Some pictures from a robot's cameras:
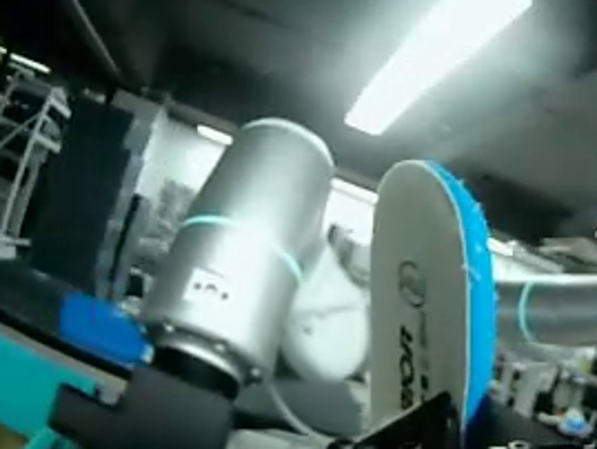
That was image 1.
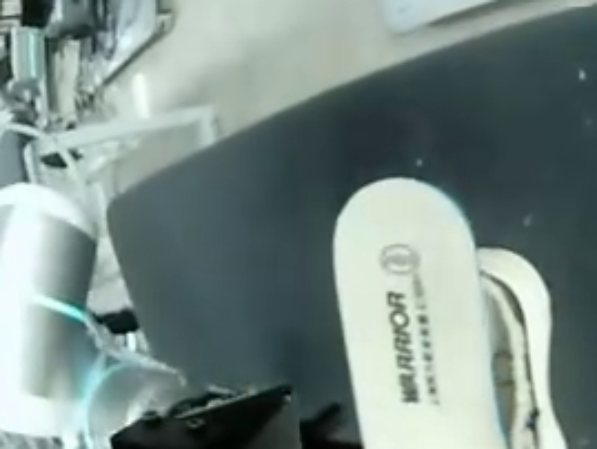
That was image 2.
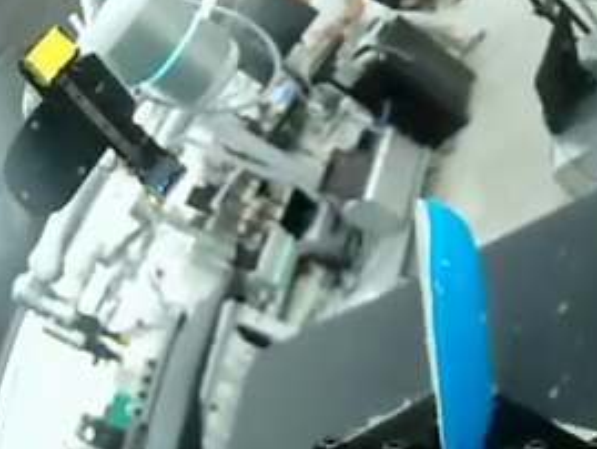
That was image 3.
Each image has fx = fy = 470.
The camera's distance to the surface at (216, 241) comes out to 12.6 feet.
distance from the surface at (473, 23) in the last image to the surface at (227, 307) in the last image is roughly 7.6 feet
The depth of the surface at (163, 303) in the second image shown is 2.1 feet.
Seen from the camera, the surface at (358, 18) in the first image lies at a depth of 9.4 feet.
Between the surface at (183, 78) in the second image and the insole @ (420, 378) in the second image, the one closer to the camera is the insole @ (420, 378) in the second image.
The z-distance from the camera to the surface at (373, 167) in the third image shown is 6.5 feet.
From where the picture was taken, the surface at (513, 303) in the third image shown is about 0.8 feet away.
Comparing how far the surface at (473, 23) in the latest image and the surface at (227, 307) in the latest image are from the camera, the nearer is the surface at (227, 307) in the latest image.
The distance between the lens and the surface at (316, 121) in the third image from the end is 14.8 feet.
